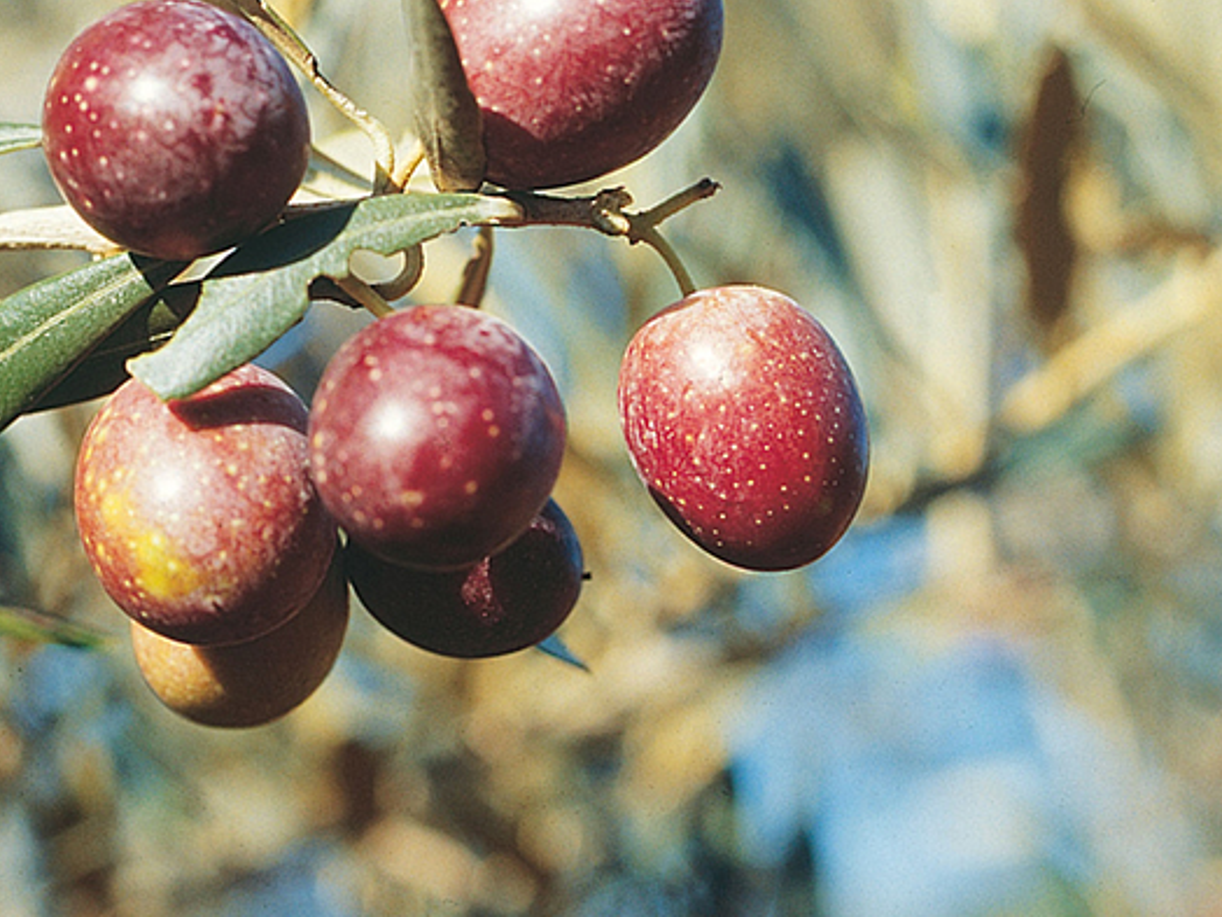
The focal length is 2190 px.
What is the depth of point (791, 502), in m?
0.159
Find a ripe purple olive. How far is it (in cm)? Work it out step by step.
Location: (745, 425)
Endpoints: (684, 299), (810, 561)
Span in the image = sqrt((810 - 684)^2 + (561 - 299)^2) = 291 px
Real span: about 2.1 cm
Depth = focal length * real span / span in the image = 2190 * 2.1 / 291 = 15.8 cm
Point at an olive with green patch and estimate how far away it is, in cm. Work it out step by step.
Location: (204, 507)
Endpoints: (136, 381), (250, 638)
Span in the image = sqrt((250 - 136)^2 + (638 - 381)^2) = 281 px
Real span: about 2.0 cm
Depth = focal length * real span / span in the image = 2190 * 2.0 / 281 = 15.6 cm
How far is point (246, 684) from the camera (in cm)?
17.8
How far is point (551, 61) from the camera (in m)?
0.152
